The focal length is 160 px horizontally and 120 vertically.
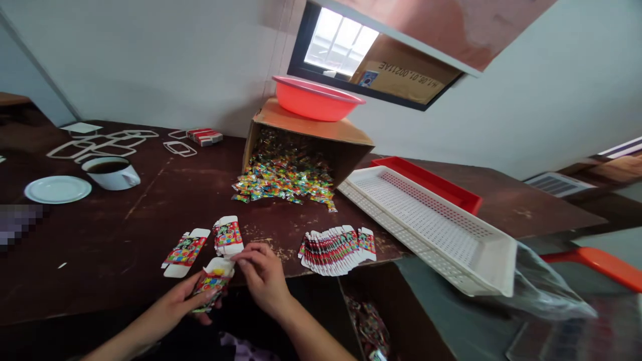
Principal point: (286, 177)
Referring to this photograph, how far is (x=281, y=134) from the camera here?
846 mm

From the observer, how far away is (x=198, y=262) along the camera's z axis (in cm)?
35.8

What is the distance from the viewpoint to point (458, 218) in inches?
28.20

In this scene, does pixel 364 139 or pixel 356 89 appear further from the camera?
pixel 356 89

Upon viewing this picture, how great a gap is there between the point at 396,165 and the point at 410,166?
0.085m

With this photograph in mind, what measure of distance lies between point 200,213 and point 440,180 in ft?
4.496

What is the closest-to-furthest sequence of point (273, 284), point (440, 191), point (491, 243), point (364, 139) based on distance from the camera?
point (273, 284) < point (364, 139) < point (491, 243) < point (440, 191)

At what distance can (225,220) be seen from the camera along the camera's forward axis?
1.509 ft

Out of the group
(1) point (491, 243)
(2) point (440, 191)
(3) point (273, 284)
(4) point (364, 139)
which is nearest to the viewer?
(3) point (273, 284)

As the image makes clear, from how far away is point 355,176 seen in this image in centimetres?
84.5

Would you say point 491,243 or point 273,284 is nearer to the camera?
point 273,284

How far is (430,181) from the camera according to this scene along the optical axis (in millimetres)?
1026

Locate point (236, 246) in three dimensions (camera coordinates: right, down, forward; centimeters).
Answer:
(-13.0, 23.7, 40.4)

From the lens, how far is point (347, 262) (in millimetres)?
429

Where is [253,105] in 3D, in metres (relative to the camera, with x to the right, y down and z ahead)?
(-0.162, -0.467, 0.760)

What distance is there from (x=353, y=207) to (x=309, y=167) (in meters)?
0.302

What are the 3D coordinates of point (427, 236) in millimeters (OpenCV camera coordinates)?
(550, 302, 609)

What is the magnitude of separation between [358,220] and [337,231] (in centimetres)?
13.1

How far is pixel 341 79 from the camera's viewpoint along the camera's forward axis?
785mm

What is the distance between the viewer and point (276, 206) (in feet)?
1.843

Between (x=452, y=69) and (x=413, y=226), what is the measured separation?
1.078m

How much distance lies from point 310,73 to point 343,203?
84.6 cm

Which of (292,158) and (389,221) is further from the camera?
(292,158)
